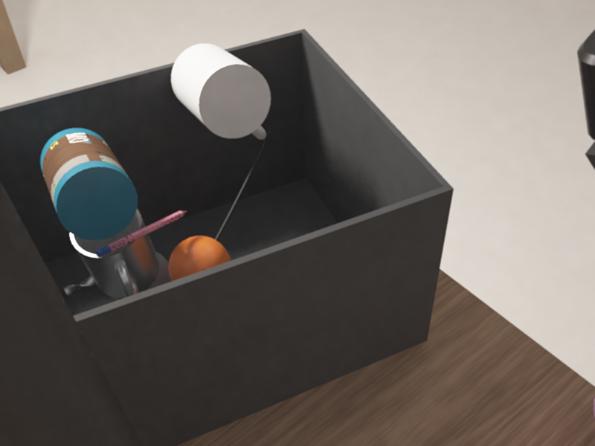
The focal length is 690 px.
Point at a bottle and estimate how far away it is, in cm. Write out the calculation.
Pixel: (88, 184)
Endpoints: (53, 200), (121, 166)
Apparent size = sqrt((121 - 53)**2 + (200 - 166)**2) = 76 px
Real size ~ 6.4 cm
Depth = focal length * real size / apparent size = 690 * 6.4 / 76 = 58.1 cm
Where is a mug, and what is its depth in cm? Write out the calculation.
Pixel: (222, 91)
Endpoints: (204, 124), (243, 62)
Apparent size = sqrt((243 - 204)**2 + (124 - 62)**2) = 73 px
Real size ~ 7.0 cm
Depth = focal length * real size / apparent size = 690 * 7.0 / 73 = 66.2 cm
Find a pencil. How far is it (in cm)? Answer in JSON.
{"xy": [138, 234], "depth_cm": 64.5}
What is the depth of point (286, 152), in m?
0.879
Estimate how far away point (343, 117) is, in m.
0.737
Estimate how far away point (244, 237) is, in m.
0.850
